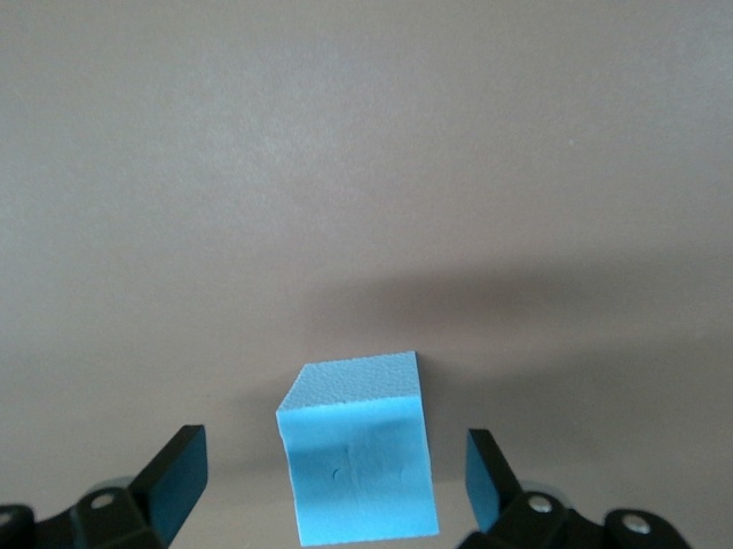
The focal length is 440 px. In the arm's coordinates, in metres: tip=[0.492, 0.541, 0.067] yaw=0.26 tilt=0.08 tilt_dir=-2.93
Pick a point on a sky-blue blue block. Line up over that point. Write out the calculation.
Sky-blue blue block: at (349, 414)
Going straight down, the gripper lands at: (342, 430)
Offset right in the image: about 0.003 m
Offset up in the image: about 0.007 m
Image right, in the arm's axes = (cos(yaw), sin(yaw)) = (cos(0.26), sin(0.26)) = (0.966, 0.257)
Image up, in the arm's axes = (-sin(yaw), cos(yaw)) = (-0.257, 0.966)
Move = offset right * image right + offset up * image up = 0.003 * (0.966, 0.257) + 0.007 * (-0.257, 0.966) = (0.001, 0.008) m
Target = tip + move = (0.492, 0.541) + (0.001, 0.008) = (0.493, 0.549) m
Distance to move = sqrt(0.001^2 + 0.008^2) = 0.008 m
Lined up to begin with (within 0.02 m)? 0.008 < 0.02, so yes
